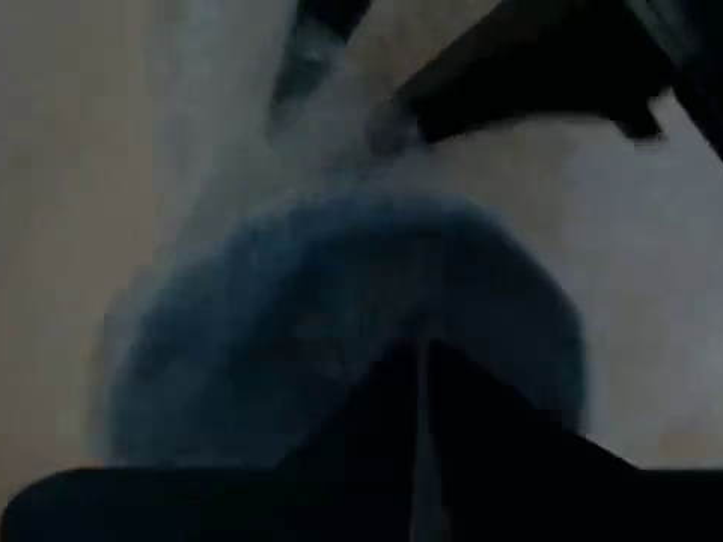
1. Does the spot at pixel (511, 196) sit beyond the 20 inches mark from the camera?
no
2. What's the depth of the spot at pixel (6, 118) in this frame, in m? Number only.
0.16
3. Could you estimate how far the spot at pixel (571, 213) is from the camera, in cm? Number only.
19
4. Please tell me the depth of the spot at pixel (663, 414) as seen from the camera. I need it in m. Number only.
0.22
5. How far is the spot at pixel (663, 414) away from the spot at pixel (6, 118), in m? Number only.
0.28
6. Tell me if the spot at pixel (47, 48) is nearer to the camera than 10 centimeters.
no
